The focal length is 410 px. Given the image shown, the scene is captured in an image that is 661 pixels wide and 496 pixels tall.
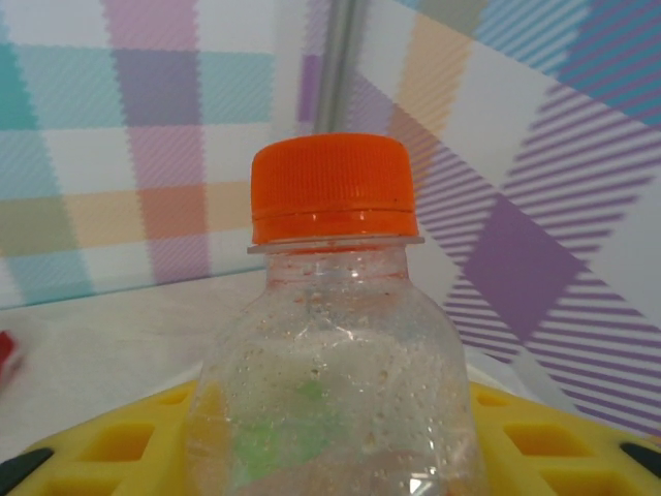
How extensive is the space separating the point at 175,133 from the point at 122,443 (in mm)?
493

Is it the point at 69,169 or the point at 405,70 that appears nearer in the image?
the point at 405,70

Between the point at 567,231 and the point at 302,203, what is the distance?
0.840ft

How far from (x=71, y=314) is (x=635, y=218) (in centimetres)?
64.3

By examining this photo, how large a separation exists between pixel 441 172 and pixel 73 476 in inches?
14.54

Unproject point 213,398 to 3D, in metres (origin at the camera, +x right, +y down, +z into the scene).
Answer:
(-0.021, 0.028, 0.075)

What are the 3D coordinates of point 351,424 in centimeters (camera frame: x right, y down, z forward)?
(0.4, 2.8, 6.4)

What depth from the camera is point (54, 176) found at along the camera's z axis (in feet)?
1.59

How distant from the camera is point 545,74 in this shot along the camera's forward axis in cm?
26.9

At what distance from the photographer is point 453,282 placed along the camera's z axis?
0.39 meters

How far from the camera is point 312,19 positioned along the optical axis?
47.6 cm

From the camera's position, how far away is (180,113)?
49.1 cm

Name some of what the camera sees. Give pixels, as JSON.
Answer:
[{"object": "clear bottle", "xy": [333, 341]}]

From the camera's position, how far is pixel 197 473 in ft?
0.22

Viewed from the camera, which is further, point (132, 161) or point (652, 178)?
point (132, 161)

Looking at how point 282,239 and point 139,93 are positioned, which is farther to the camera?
point 139,93

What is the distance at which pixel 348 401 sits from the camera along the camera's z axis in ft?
0.21

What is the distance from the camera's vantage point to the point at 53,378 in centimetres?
49.4
